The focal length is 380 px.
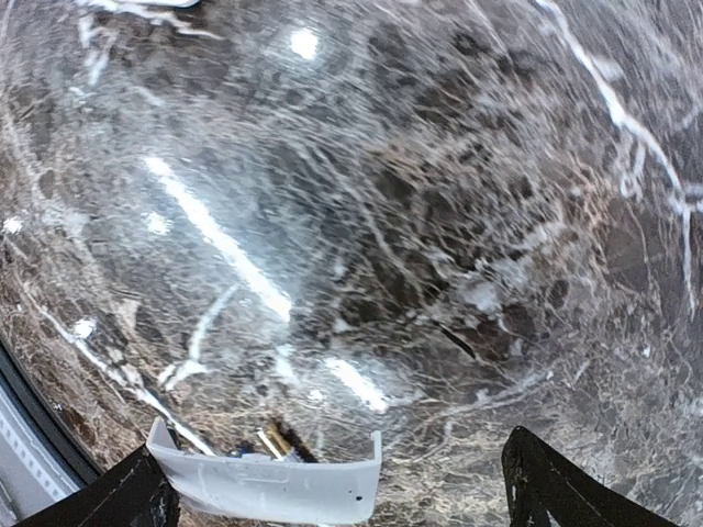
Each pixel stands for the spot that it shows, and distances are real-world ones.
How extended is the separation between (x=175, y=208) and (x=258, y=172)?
0.129 feet

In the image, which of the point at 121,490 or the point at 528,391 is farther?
the point at 528,391

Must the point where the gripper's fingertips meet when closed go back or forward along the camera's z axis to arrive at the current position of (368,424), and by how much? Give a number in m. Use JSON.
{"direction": "forward", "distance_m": 0.048}

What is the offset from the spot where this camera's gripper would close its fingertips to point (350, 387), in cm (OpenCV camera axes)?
(0.3, -0.5, 4.6)

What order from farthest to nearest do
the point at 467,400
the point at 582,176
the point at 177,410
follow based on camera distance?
the point at 177,410 → the point at 467,400 → the point at 582,176

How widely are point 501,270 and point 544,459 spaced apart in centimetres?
6.6

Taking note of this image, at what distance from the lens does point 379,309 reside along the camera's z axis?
132 millimetres

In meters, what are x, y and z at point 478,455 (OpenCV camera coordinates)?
(0.057, 0.079, 0.136)

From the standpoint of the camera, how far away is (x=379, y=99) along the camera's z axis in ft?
0.385

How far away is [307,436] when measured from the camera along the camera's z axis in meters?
0.149

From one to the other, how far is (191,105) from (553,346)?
165mm

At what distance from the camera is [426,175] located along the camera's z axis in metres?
0.119

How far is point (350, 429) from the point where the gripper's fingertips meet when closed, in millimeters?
53

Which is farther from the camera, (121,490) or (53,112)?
(53,112)

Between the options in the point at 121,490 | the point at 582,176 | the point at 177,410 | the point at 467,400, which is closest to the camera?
the point at 121,490

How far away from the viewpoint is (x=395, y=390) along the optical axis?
5.38 inches

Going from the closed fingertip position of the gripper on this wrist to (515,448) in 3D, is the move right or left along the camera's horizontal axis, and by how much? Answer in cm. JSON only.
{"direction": "right", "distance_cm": 4.7}

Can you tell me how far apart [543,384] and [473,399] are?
0.028 meters

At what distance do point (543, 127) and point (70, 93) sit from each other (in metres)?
0.208

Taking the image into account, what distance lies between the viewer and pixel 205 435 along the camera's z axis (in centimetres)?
16.1

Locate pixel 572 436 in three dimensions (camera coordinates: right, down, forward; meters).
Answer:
(0.098, 0.072, 0.127)

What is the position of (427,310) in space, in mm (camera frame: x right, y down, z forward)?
(30, 16, 128)

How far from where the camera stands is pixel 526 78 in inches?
4.17

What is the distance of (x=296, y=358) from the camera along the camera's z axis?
142 millimetres

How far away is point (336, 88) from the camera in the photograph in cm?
11.9

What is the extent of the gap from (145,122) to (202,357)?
103 millimetres
